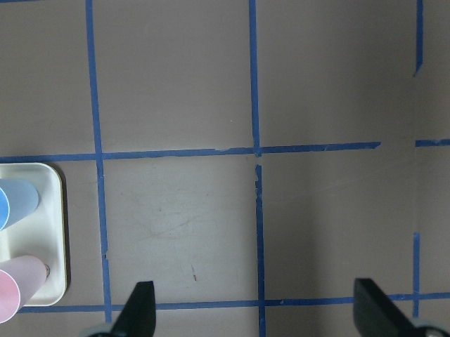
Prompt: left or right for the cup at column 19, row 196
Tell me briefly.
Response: Confirmed: left.

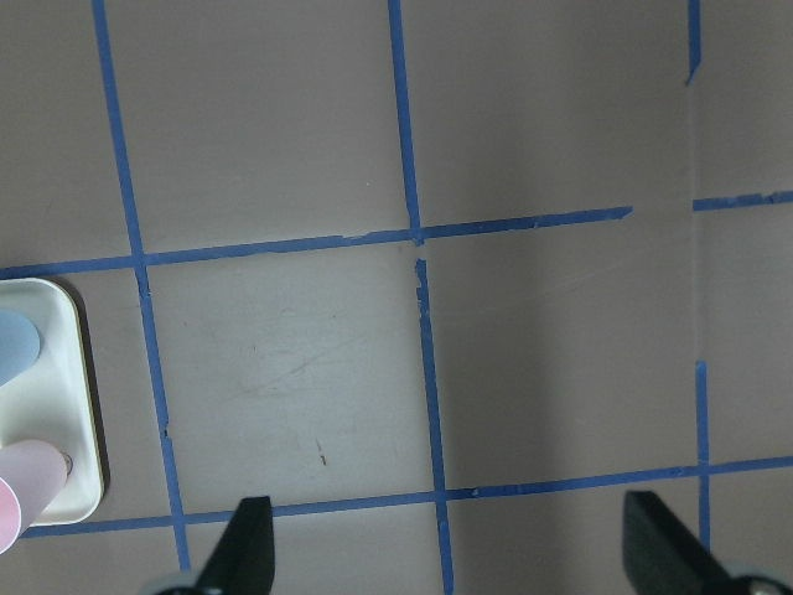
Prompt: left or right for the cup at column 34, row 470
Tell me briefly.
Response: Confirmed: left.

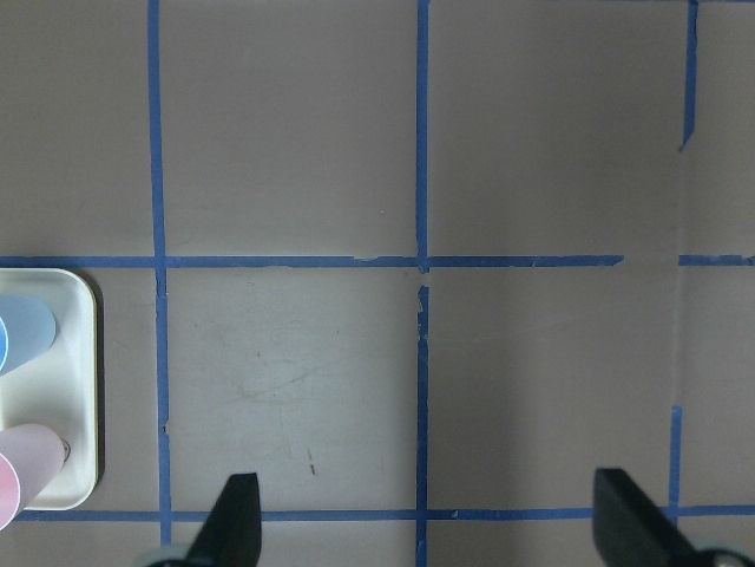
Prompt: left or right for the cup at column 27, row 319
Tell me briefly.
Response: Confirmed: left.

